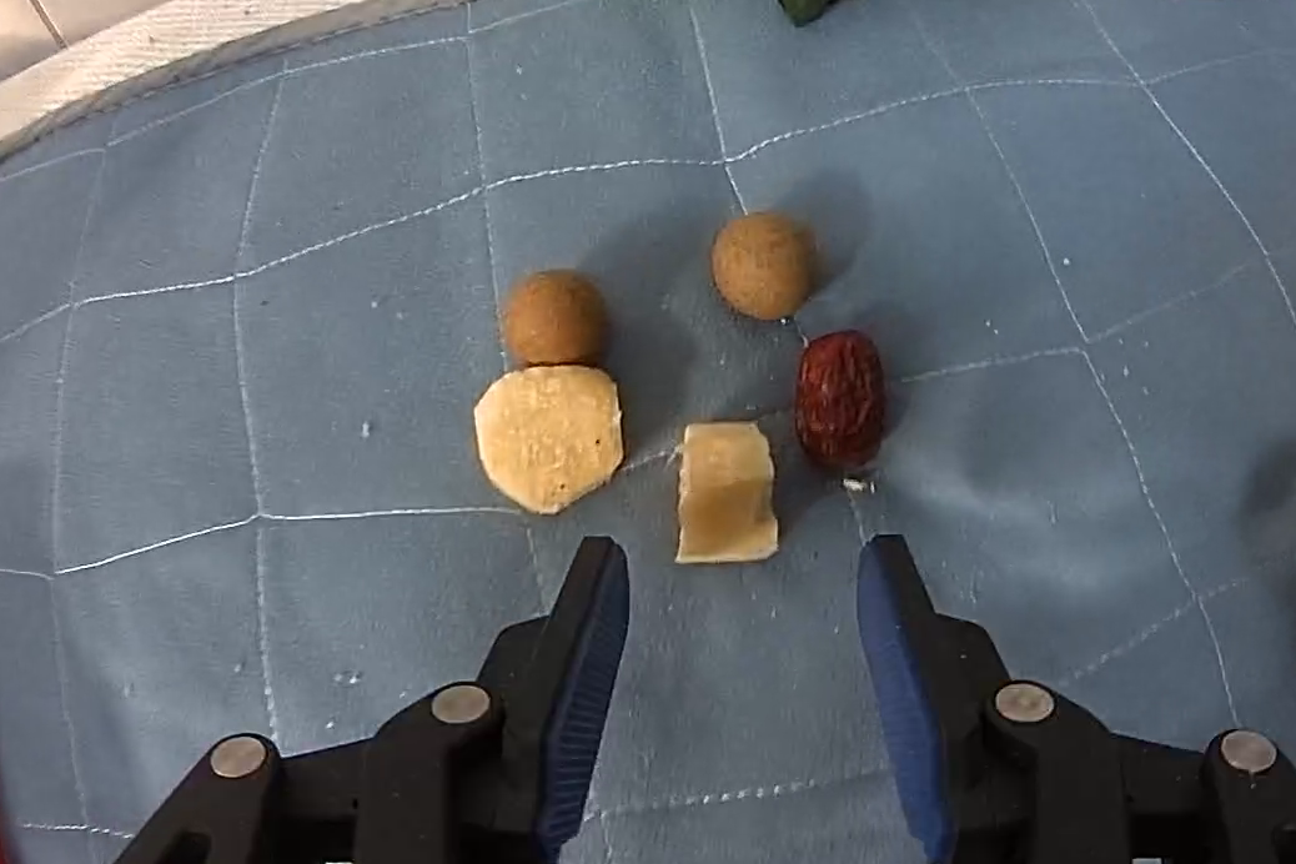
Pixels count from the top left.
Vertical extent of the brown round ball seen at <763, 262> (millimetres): 17
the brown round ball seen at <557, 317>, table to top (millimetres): 21
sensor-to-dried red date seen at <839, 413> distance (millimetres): 148
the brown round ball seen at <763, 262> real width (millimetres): 21
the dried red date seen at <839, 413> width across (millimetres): 18
